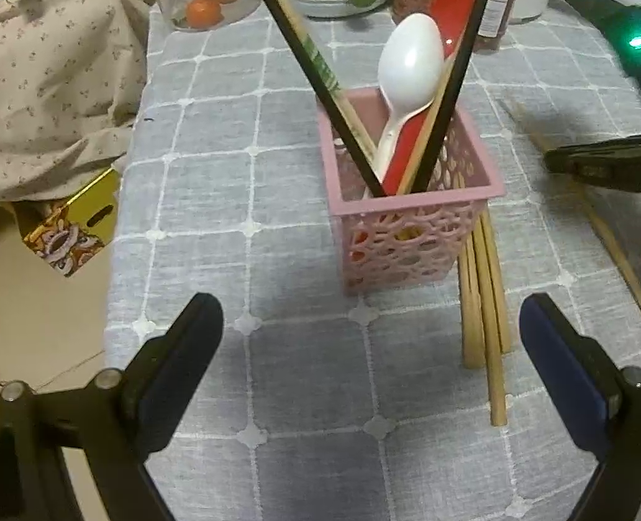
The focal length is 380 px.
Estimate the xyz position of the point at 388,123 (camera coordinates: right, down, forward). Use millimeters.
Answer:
(35, -71, 186)

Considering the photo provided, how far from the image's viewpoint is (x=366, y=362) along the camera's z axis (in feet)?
0.71

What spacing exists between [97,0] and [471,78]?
0.47 metres

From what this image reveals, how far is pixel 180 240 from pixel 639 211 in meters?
0.37

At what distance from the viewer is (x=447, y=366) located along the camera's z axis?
8.30 inches

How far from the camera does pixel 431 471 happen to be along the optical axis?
184 millimetres

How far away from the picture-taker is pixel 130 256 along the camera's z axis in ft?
0.83

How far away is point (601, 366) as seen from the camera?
6.9 cm

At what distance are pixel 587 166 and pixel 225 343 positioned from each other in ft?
0.76

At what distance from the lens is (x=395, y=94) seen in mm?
169

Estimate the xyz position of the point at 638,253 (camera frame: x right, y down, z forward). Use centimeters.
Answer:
(24.9, 0.6, 22.6)

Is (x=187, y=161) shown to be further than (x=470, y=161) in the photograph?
Yes

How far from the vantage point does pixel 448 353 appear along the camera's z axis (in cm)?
21.5

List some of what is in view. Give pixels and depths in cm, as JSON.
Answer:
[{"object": "pink perforated basket", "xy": [412, 232], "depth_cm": 17.4}, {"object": "red spoon", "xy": [452, 9], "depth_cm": 15.2}, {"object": "white spoon", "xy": [409, 64], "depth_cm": 15.8}]

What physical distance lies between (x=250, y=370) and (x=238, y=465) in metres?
0.06

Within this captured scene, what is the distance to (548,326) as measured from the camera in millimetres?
90

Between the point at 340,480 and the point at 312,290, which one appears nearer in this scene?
the point at 340,480

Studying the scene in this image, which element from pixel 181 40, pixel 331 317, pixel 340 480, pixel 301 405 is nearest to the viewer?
pixel 340 480
